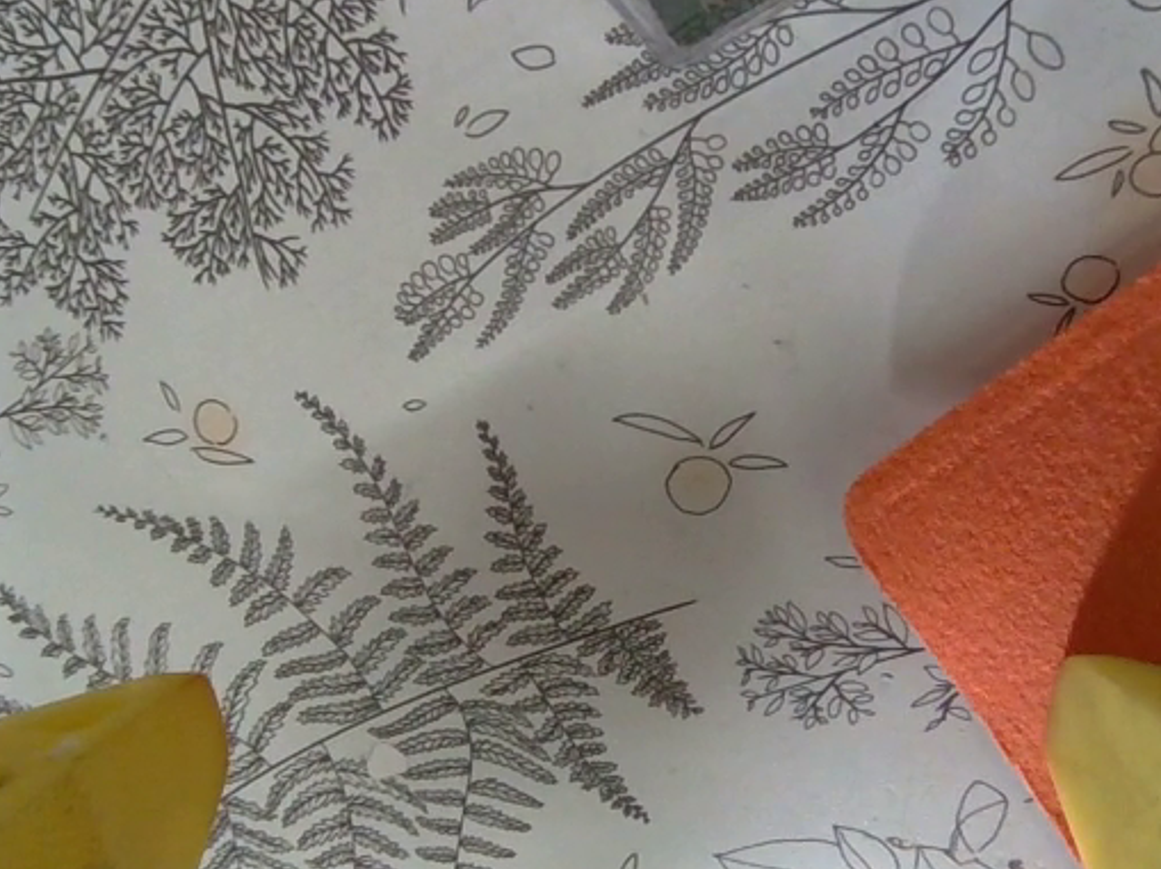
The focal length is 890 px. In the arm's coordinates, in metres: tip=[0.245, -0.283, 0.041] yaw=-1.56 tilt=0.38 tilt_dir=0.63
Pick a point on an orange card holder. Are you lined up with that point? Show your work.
Orange card holder: pixel (1157, 498)
Where the gripper would land: (677, 610)
Gap right in the picture ≈ 0.053 m
Gap up in the picture ≈ 0.021 m
Picture right, in the arm's axes = (cos(yaw), sin(yaw)) = (cos(-1.56), sin(-1.56)) = (0.011, -1.000)
Picture up, in the arm's axes = (-sin(yaw), cos(yaw)) = (1.000, 0.011)
Move = gap right × picture right + gap up × picture up = 0.053 × (0.011, -1.000) + 0.021 × (1.000, 0.011) = (0.022, -0.053) m
New position = tip + move = (0.245, -0.283) + (0.022, -0.053) = (0.267, -0.336) m
Distance to move = √(0.022² + (-0.053)²) = 0.057 m
Lined up (within 0.02 m)? 0.057 ≥ 0.02, so no
